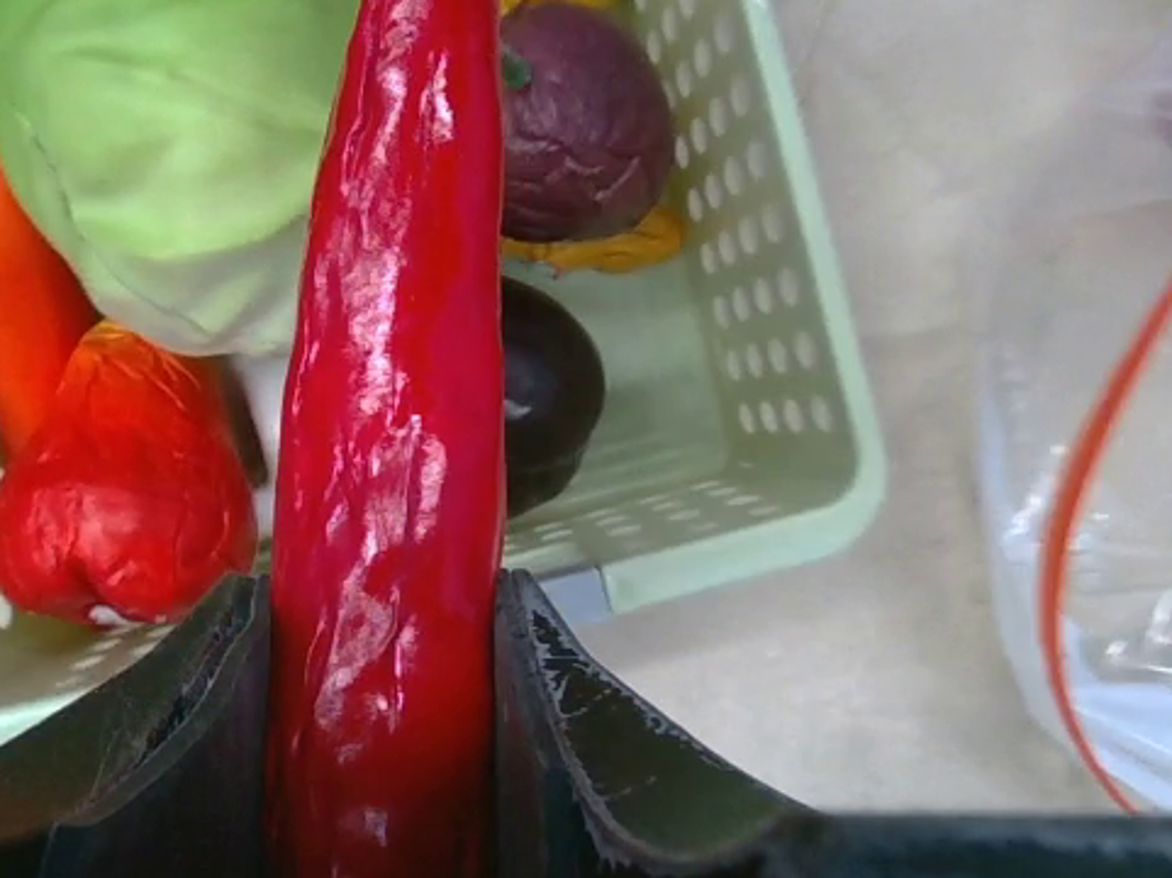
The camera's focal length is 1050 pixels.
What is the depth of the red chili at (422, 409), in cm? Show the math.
Real size ≈ 2.5 cm
Endpoints: (287, 406), (501, 412)
Apparent size = √((501 - 287)² + (412 - 406)²) = 214 px
Distance = focal length · real size / apparent size = 1050 · 2.5 / 214 = 12.3 cm
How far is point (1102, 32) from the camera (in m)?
0.31
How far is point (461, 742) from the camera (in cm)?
11.7
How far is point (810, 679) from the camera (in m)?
0.31
